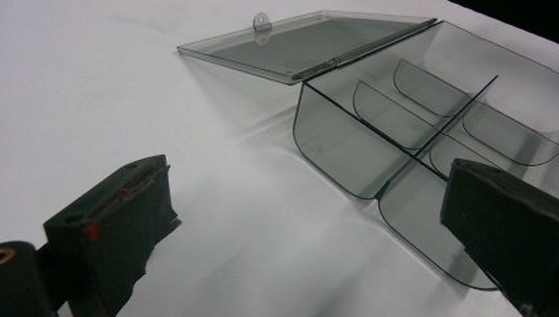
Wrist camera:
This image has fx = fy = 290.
Check whether the distance from the camera to the surface at x=493, y=147 is below 40 cm. Return a boolean.
true
Check whether the distance from the camera to the surface at x=215, y=57 is below 9.2 cm. Return a boolean.
false
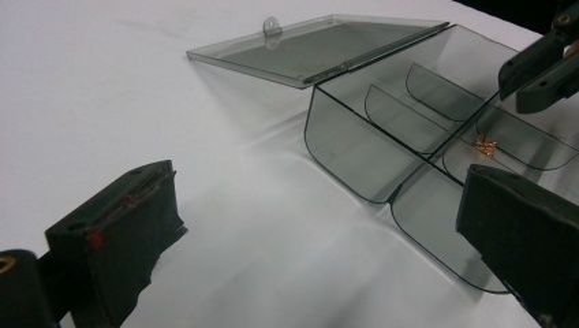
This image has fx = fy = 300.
Check whether the distance from the camera to the surface at x=395, y=301 is below 5 cm. Return a boolean.
false
Check whether the distance from the camera to the surface at x=178, y=97 is below 9 cm. Return a boolean.
false
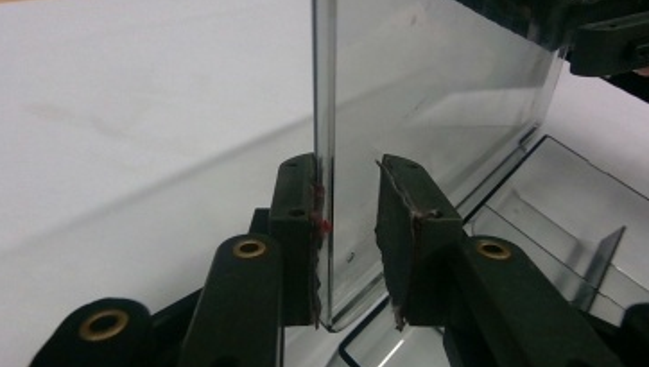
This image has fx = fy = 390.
Check whether the distance from the camera to the surface at x=147, y=63 is below 35 cm. Return a boolean.
true
Check whether the distance from the camera to the surface at x=167, y=178 is below 13 cm. Return a boolean.
false
